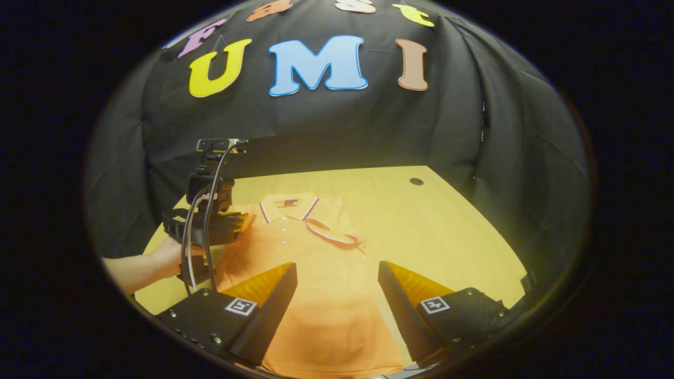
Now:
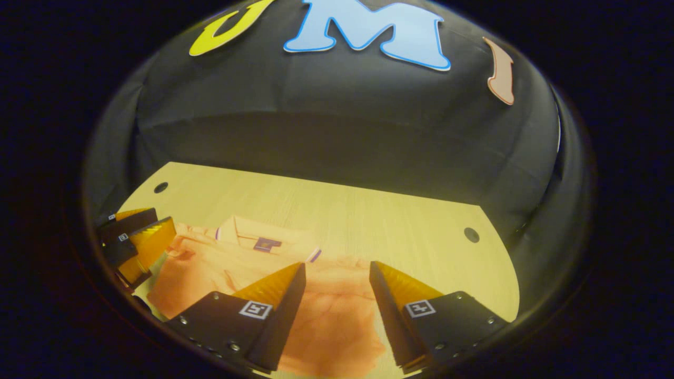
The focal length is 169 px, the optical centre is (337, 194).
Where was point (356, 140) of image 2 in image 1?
[325, 143]
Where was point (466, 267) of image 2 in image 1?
[413, 196]
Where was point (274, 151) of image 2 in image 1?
[279, 159]
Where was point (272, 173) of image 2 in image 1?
[281, 173]
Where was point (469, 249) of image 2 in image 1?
[415, 187]
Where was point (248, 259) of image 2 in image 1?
[285, 208]
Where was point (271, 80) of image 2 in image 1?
[268, 117]
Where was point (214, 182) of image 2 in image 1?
[245, 184]
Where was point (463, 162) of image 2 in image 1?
[398, 139]
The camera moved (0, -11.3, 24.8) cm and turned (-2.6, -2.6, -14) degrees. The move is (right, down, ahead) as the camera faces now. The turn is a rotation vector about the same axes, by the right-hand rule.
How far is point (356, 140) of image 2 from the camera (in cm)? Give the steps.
In image 1: (325, 143)
Lens distortion: too large to triangulate
Estimated depth ≈ 33.6 cm
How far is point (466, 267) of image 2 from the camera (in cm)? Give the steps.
In image 1: (413, 196)
Lens distortion: too large to triangulate
Estimated depth ≈ 22.1 cm
